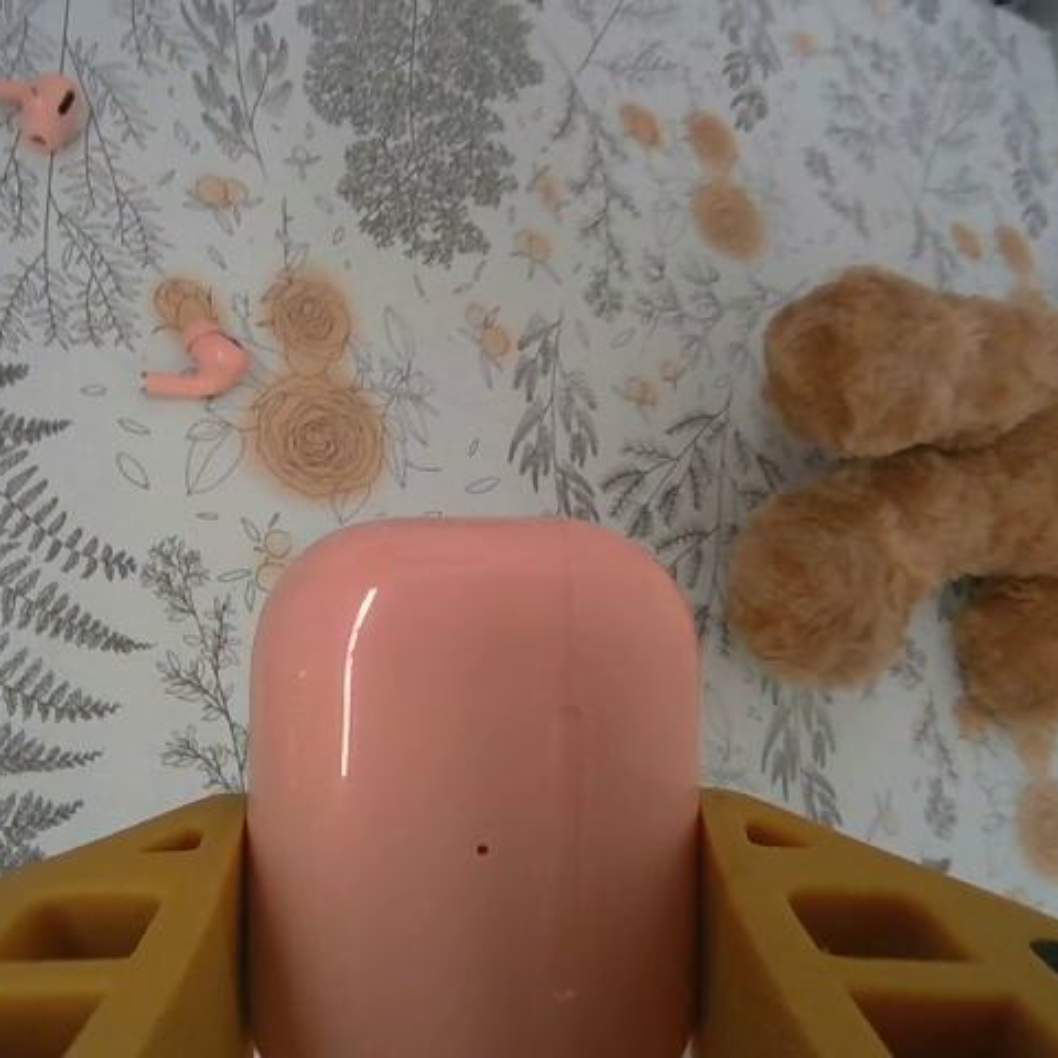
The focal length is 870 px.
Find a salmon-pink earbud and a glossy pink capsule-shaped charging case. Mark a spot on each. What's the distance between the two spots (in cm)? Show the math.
Salmon-pink earbud: at (51, 100), depth ≈ 25.7 cm
Glossy pink capsule-shaped charging case: at (477, 688), depth ≈ 7.9 cm
Offset across the image ≈ 18.9 cm
Depth offset = 25.7 - 7.9 = 17.8 cm
Distance = √(offset across the image² + depth offset²) = √(18.9² + 17.8²) = 26.0 cm
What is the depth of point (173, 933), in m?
0.07
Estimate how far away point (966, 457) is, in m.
0.32
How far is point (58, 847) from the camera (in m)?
0.22
